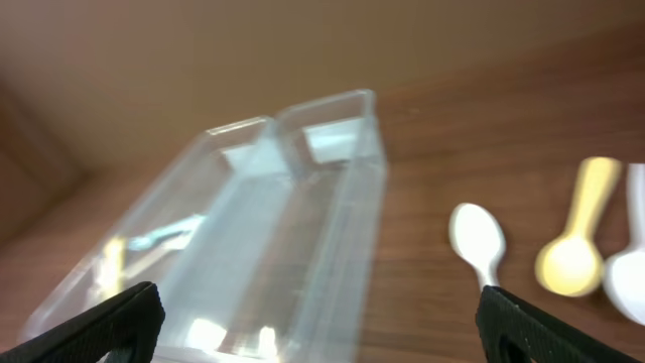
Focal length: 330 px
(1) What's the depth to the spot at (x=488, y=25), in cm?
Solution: 49.6 cm
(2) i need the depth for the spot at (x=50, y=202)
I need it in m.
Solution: 0.824 m
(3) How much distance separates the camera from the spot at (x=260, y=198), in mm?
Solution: 461 mm
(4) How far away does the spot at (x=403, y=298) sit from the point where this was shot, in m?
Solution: 0.270 m
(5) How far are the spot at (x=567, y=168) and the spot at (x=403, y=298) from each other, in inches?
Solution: 8.0 in
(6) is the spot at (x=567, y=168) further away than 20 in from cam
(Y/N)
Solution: N
